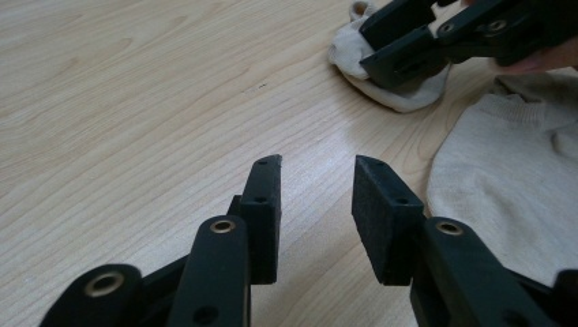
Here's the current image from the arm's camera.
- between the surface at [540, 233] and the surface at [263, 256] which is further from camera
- The surface at [540, 233].
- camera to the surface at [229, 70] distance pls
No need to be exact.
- Approximately 215mm.
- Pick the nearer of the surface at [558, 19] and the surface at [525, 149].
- The surface at [558, 19].
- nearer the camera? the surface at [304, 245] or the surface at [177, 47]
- The surface at [304, 245].
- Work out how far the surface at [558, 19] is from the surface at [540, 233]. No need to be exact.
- Approximately 97mm.
